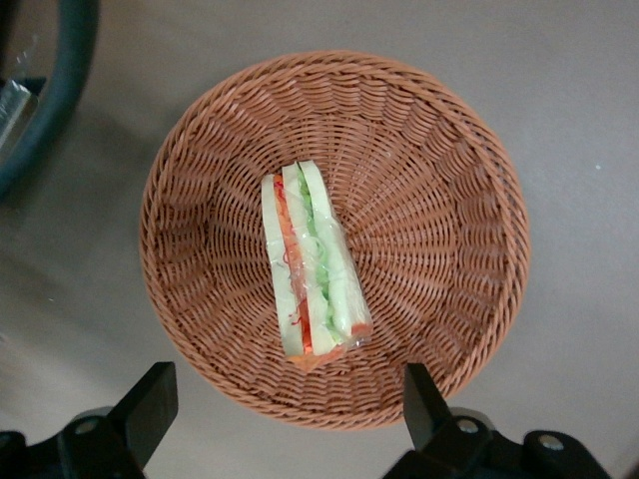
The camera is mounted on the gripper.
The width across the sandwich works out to 54 mm.
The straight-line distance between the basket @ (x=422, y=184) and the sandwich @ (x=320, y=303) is 137 mm.
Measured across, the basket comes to 287 mm.
